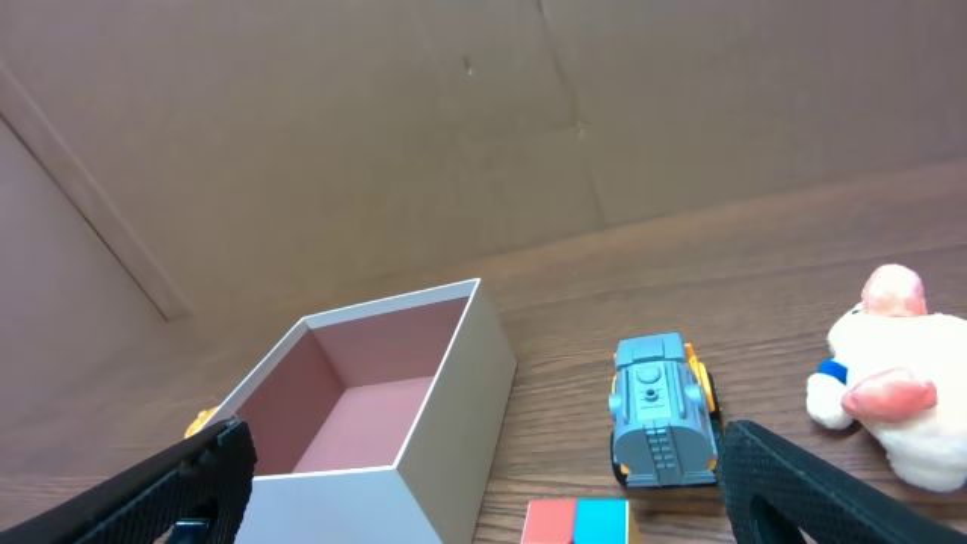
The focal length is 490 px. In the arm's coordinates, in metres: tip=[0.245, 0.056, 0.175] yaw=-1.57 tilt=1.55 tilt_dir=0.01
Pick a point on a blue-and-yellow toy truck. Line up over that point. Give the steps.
Blue-and-yellow toy truck: at (662, 401)
Spot straight below the gripper: below the image
Offset right in the image ≈ 0.054 m
Offset up in the image ≈ 0.125 m
Image right, in the arm's axes = (cos(yaw), sin(yaw)) = (cos(-1.57), sin(-1.57)) = (0.001, -1.000)
Image up, in the arm's axes = (-sin(yaw), cos(yaw)) = (1.000, 0.001)
Move = offset right * image right + offset up * image up = 0.054 * (0.001, -1.000) + 0.125 * (1.000, 0.001) = (0.125, -0.054) m
New position = tip + move = (0.245, 0.056) + (0.125, -0.054) = (0.370, 0.002) m
Length of the move = sqrt(0.125^2 + (-0.054)^2) = 0.136 m
Lined up already (within 0.02 m)? 0.136 >= 0.02, so no
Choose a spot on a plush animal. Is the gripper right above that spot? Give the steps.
Plush animal: at (892, 380)
Spot straight below the gripper: below the image
Offset right in the image ≈ 0.151 m
Offset up in the image ≈ 0.106 m
Image right, in the arm's axes = (cos(yaw), sin(yaw)) = (cos(-1.57), sin(-1.57)) = (0.001, -1.000)
Image up, in the arm's axes = (-sin(yaw), cos(yaw)) = (1.000, 0.001)
Move = offset right * image right + offset up * image up = 0.151 * (0.001, -1.000) + 0.106 * (1.000, 0.001) = (0.106, -0.151) m
New position = tip + move = (0.245, 0.056) + (0.106, -0.151) = (0.351, -0.095) m
Length of the move = sqrt(0.106^2 + (-0.151)^2) = 0.184 m
Lined up (within 0.02 m)? 0.184 >= 0.02, so no
